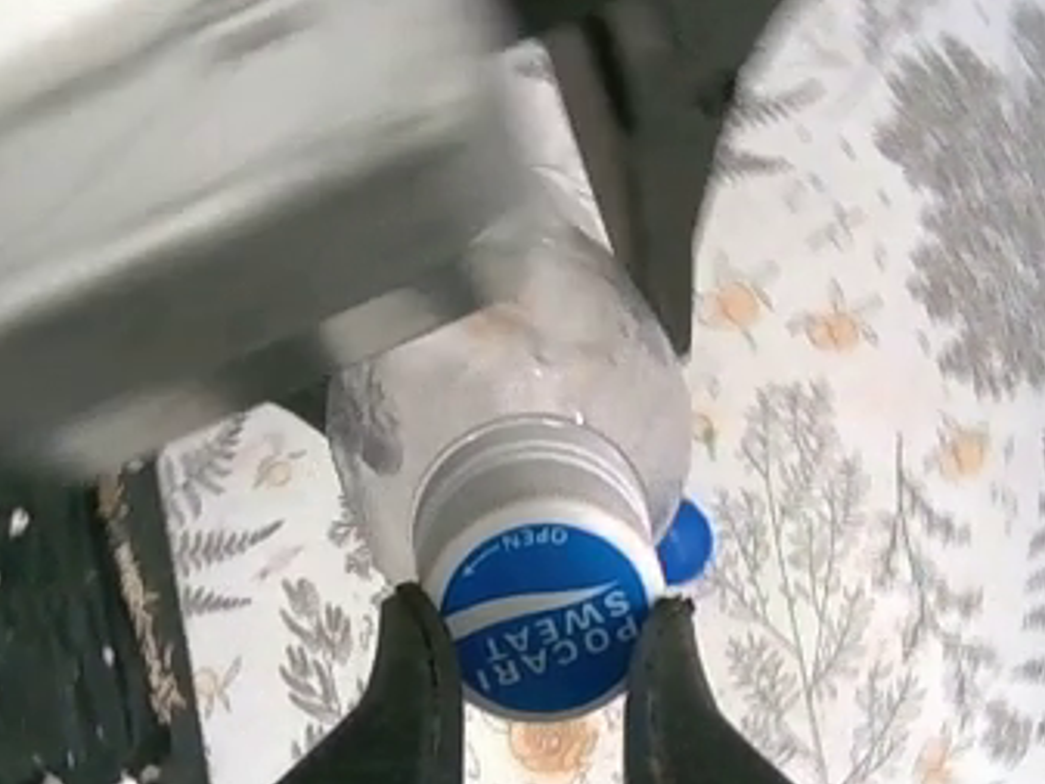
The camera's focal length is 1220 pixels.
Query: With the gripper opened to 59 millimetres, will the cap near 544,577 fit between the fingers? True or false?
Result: true
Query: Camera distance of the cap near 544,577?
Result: 13.9 centimetres
